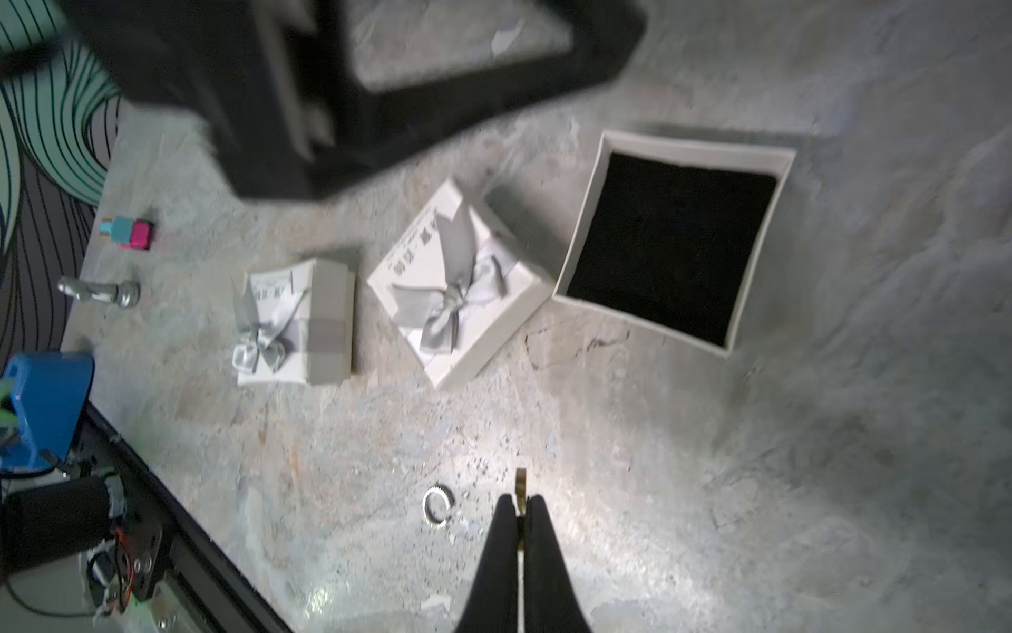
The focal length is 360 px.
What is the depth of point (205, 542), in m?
0.293
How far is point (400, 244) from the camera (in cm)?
18.9
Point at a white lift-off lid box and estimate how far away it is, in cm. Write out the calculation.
Location: (732, 161)
Edge pixels: (585, 197), (759, 253)
Span in the image = sqrt((759 - 585)^2 + (253 - 197)^2) = 183 px
True span ≈ 7.4 cm
Distance from the camera = focal length * true span / span in the image = 360 * 7.4 / 183 = 14.6 cm
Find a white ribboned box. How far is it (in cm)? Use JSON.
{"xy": [314, 337], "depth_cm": 21.9}
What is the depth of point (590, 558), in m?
0.173
